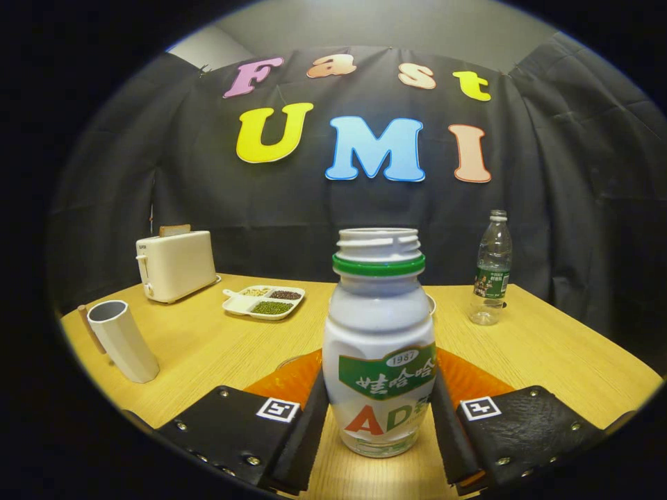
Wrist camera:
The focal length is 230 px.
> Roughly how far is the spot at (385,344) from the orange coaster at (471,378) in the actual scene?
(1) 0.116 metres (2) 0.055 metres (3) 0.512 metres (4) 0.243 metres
2
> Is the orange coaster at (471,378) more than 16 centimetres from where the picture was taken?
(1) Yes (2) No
2
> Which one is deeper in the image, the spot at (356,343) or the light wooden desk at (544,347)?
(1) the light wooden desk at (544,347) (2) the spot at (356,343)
1
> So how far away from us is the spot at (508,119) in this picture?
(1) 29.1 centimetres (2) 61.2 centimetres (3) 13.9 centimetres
2
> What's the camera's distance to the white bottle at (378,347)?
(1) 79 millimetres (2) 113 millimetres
1
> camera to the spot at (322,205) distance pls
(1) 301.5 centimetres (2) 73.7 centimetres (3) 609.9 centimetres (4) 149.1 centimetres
2
